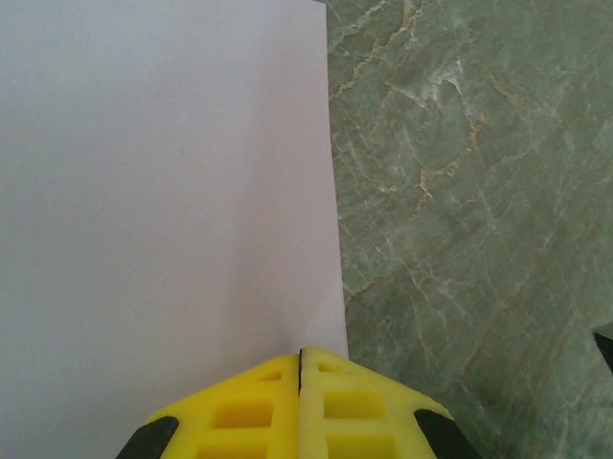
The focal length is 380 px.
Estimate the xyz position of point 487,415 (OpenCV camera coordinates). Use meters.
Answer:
(0.072, 0.072, 0.146)

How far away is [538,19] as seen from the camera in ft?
0.506

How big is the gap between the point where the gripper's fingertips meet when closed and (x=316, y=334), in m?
0.009

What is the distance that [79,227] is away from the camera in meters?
0.068

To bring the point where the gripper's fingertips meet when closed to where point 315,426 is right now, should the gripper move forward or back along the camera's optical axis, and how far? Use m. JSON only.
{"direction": "back", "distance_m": 0.035}

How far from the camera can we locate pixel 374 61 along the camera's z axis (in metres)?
0.108

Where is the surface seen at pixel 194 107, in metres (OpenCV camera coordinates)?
(-0.023, -0.026, 0.079)

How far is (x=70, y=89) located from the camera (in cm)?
6.8

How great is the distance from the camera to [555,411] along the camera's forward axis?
0.577 feet

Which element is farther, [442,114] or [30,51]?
[442,114]

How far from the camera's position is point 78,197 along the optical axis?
0.068 m

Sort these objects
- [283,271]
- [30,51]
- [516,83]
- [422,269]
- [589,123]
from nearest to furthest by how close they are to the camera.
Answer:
1. [30,51]
2. [283,271]
3. [422,269]
4. [516,83]
5. [589,123]

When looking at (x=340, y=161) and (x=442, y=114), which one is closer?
(x=340, y=161)

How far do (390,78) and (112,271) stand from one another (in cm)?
9.1

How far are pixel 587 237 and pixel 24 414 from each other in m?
0.228

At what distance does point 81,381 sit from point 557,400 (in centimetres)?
20.1

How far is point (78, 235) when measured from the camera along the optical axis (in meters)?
0.068

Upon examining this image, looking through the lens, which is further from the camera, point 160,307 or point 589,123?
point 589,123

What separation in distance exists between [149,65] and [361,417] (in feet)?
0.266

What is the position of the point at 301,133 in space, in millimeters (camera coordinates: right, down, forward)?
(0, -24, 94)

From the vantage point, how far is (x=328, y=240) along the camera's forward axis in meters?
0.099

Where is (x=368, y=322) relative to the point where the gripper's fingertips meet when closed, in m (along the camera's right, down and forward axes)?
(0.018, -0.008, 0.017)

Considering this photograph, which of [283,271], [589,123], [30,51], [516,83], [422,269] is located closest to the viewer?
[30,51]

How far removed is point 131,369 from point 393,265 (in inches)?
2.99

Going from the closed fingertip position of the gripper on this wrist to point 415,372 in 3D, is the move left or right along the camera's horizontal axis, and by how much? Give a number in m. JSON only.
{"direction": "right", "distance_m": 0.036}

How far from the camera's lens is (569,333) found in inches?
7.10

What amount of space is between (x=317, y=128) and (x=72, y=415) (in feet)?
0.267
